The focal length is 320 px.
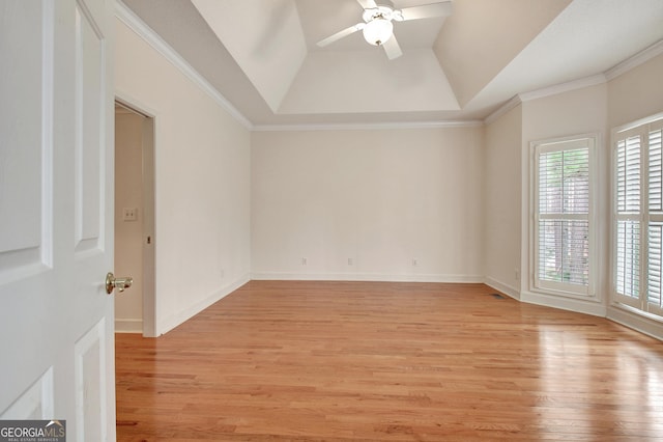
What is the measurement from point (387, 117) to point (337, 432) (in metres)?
4.59

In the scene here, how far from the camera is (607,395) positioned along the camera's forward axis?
2045 millimetres

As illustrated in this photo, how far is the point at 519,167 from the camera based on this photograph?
440 centimetres

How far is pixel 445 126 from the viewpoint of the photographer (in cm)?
552

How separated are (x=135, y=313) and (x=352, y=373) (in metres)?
2.30

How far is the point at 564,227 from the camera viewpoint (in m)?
4.00

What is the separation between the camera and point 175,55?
124 inches

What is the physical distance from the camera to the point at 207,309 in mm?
3912

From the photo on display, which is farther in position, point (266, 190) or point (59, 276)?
point (266, 190)

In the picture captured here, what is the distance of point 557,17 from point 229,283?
4801 mm

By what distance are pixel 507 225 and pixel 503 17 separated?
9.20ft

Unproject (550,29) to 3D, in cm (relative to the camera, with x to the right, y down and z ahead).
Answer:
(191, -166, 276)

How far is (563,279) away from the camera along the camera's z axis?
401cm

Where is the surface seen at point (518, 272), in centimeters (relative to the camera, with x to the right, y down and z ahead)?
(262, 72, 444)

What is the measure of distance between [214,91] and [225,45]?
4.23 ft

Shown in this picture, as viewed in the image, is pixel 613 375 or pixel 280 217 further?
pixel 280 217

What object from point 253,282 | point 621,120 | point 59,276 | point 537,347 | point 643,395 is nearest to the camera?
point 59,276

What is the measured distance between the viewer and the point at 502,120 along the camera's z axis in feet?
15.9

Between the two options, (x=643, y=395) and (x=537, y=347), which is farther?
(x=537, y=347)

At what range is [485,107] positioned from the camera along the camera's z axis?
188 inches

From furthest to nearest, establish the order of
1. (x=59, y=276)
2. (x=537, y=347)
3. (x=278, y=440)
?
(x=537, y=347), (x=278, y=440), (x=59, y=276)

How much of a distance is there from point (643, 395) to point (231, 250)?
15.1 ft

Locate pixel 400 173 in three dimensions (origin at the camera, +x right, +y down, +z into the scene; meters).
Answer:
(1.22, -0.84, 5.63)
